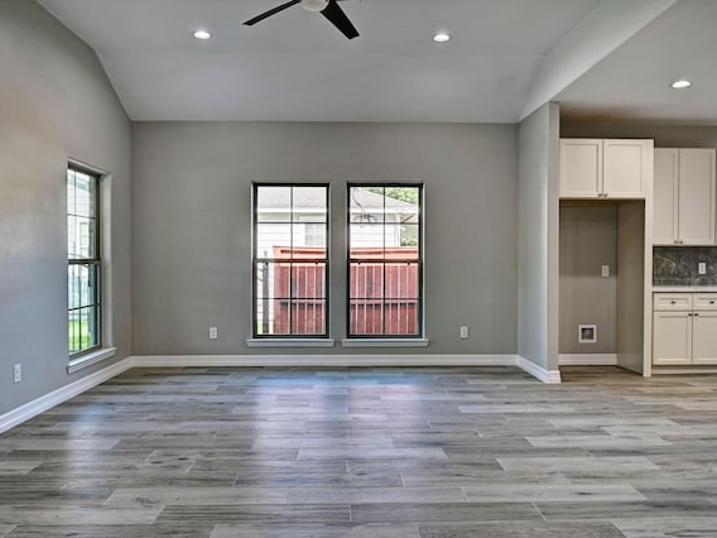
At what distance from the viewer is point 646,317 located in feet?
16.5

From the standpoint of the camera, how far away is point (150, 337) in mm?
5549

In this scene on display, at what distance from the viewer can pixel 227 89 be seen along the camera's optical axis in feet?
16.6

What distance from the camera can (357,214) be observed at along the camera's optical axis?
5.68 meters

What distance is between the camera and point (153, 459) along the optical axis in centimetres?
293

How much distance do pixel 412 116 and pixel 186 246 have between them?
9.43 feet

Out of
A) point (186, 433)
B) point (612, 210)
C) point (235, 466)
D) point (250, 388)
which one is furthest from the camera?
point (612, 210)

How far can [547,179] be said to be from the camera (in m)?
4.79

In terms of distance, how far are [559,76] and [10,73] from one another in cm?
428

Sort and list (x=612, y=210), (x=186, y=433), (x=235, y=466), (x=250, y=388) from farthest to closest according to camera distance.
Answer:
(x=612, y=210) > (x=250, y=388) > (x=186, y=433) > (x=235, y=466)

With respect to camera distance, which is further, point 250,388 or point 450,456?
point 250,388

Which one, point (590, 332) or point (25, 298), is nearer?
point (25, 298)

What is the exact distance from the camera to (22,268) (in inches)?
142

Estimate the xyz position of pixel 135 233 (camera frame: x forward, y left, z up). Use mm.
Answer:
(5518, 2456, 396)

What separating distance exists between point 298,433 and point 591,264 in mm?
3919

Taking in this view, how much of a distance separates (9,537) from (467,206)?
188 inches

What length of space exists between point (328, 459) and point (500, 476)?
38.0 inches

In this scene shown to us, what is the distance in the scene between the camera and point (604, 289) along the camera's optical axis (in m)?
5.59

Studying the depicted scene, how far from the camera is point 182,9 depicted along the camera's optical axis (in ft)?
12.8

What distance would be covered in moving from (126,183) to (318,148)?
6.89 feet

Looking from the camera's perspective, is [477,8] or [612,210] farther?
[612,210]

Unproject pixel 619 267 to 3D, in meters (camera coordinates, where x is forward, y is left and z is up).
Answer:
(5.54, -2.89, 0.02)

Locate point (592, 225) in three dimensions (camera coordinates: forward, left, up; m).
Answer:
(5.56, -2.61, 0.48)
